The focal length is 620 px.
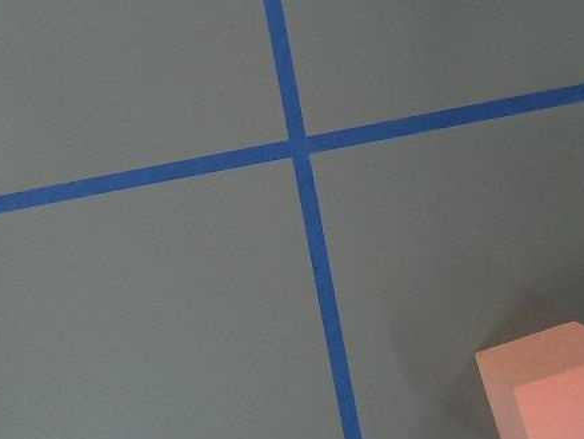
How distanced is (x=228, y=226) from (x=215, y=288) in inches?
1.49

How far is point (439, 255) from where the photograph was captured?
0.366 meters

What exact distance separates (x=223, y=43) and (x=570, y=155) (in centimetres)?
20.9

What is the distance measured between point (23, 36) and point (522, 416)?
0.337 meters

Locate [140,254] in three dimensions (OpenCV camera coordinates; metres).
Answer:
(-0.089, 0.020, 0.361)

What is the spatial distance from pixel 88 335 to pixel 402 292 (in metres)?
0.187

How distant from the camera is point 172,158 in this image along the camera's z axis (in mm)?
357

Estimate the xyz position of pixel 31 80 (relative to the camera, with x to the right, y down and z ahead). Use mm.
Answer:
(-152, -81, 351)

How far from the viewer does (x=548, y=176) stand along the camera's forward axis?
1.194 ft

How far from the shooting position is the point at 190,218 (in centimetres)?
36.0

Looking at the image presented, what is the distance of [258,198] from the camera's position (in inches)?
14.19

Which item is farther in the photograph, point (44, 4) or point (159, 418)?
point (159, 418)

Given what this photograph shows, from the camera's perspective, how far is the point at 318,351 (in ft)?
1.210

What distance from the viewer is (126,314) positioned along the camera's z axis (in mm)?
364

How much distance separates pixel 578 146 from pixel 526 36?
6.9 cm

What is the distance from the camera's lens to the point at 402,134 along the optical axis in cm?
36.0

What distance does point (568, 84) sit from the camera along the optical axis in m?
0.360

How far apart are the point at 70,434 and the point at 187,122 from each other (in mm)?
199

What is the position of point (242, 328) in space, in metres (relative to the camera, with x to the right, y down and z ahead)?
(-0.030, 0.064, 0.367)
